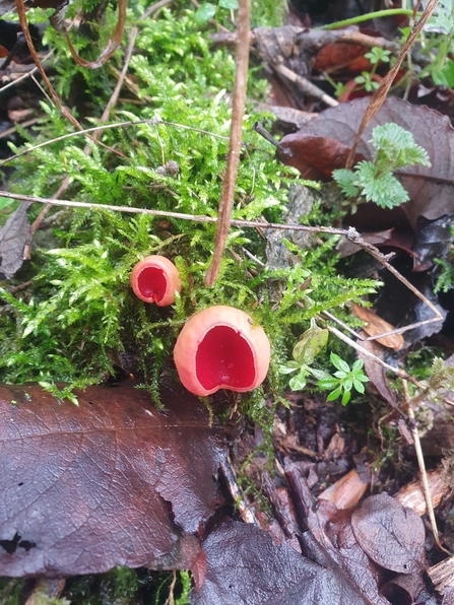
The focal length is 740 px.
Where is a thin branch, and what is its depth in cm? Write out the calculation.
Pixel: (374, 357)
Edge pixels: (326, 327), (425, 388)
Span in the image = sqrt((425 - 326)**2 + (388 - 327)**2) = 116 px
Real span ~ 4.3 cm
Depth = focal length * real span / span in the image = 740 * 4.3 / 116 = 27.4 cm
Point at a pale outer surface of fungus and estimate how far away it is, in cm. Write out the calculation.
Pixel: (200, 333)
Edge pixels: (174, 356), (267, 337)
Span in the image = sqrt((267 - 174)**2 + (356 - 337)**2) = 95 px
Real span ~ 3.1 cm
Depth = focal length * real span / span in the image = 740 * 3.1 / 95 = 24.1 cm
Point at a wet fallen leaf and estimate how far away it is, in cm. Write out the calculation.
Pixel: (266, 573)
Edge pixels: (207, 560), (366, 601)
Span in the image = sqrt((366 - 207)**2 + (601 - 560)**2) = 164 px
Real span ~ 5.4 cm
Depth = focal length * real span / span in the image = 740 * 5.4 / 164 = 24.4 cm
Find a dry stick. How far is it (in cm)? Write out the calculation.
Pixel: (98, 132)
Edge pixels: (33, 233), (136, 28)
Span in the image = sqrt((136 - 33)**2 + (233 - 28)**2) = 229 px
Real span ~ 9.4 cm
Depth = focal length * real span / span in the image = 740 * 9.4 / 229 = 30.4 cm
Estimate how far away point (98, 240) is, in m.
0.275
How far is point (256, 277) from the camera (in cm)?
27.3
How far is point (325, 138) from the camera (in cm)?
30.8
